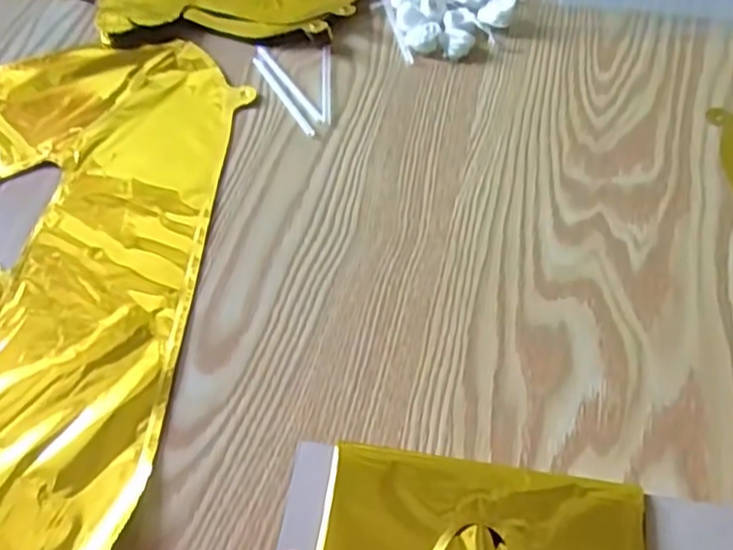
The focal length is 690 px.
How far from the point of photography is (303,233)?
398mm

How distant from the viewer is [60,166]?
0.423 m

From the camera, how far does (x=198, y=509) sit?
1.011ft

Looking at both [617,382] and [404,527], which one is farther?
[617,382]

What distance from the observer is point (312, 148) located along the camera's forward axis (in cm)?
43.6

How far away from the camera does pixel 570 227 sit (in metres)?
0.400

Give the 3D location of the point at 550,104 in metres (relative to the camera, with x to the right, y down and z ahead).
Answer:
(0.119, -0.111, 0.459)

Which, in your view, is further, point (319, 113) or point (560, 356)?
point (319, 113)

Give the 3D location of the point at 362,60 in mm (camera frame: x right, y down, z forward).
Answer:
(-3, -149, 483)

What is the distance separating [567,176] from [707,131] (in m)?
0.101

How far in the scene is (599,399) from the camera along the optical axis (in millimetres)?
341

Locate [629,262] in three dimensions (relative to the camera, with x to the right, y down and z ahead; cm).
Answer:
(14.4, -0.7, 38.8)

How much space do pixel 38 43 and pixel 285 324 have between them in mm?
309

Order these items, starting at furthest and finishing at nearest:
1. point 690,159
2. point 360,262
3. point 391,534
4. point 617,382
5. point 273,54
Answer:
point 273,54
point 690,159
point 360,262
point 617,382
point 391,534

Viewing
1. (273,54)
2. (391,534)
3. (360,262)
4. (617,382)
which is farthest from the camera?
(273,54)

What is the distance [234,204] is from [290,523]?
0.190 meters

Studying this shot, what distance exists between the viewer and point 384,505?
0.300 m

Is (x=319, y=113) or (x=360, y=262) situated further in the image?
(x=319, y=113)

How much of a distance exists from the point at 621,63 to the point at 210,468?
1.238ft

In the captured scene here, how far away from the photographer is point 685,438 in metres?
0.331

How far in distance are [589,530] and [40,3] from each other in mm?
517

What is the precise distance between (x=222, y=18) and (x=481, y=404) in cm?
33.7

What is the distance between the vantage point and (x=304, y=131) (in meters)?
0.442
